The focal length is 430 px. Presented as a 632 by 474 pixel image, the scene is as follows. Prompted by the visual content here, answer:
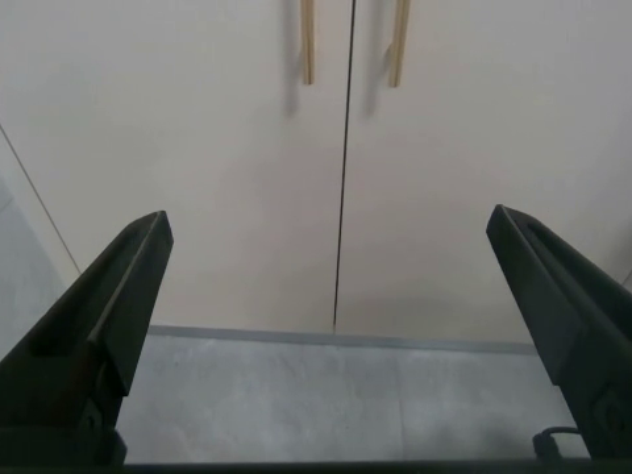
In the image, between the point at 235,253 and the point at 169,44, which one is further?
the point at 235,253

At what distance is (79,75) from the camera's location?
415mm

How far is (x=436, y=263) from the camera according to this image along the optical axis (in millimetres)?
589

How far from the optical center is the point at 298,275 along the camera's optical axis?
611 mm

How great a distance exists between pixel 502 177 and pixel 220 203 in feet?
1.089

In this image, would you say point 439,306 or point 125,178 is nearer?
point 125,178

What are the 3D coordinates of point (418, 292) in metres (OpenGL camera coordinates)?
(0.149, -0.082, -0.632)

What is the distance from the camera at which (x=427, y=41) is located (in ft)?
1.285

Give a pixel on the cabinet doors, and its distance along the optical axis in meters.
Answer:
(335,157), 0.478 meters

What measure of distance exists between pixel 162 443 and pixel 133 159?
1.495 feet

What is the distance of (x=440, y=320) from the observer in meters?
0.675

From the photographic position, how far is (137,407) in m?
0.701

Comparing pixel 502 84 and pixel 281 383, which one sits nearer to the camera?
pixel 502 84

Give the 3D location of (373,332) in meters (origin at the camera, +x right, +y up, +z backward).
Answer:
(0.092, -0.156, -0.701)

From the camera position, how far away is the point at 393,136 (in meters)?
0.459

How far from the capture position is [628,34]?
1.267 feet

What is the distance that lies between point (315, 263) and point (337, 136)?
0.652 feet

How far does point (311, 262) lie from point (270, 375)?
0.914 ft
